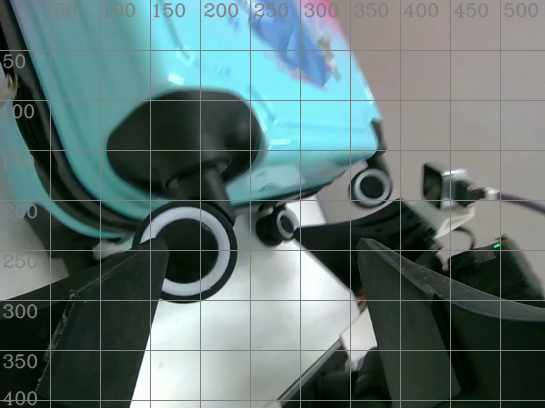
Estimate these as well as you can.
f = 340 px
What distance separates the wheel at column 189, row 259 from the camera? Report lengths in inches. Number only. 6.9
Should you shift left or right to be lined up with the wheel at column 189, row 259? left
